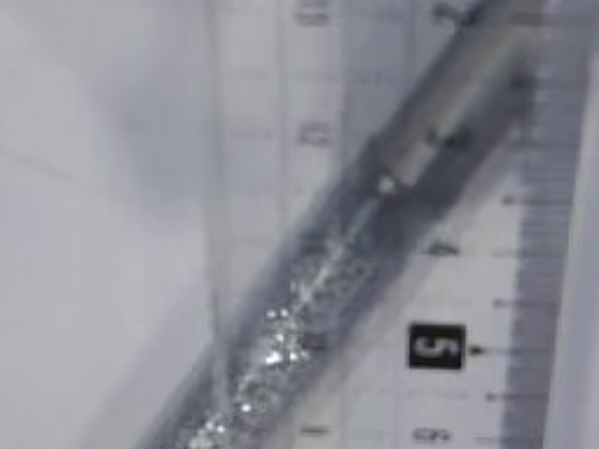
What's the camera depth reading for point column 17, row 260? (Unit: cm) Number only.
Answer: 17.1
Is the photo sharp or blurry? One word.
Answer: Blurry
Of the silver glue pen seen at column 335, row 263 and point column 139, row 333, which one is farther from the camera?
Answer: point column 139, row 333
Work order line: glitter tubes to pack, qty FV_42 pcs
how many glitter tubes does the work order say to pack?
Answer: FV_42 pcs
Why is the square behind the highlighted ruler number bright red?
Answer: It isn't red, that square is black.
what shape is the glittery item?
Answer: It's a long, straight, narrow cylinder.
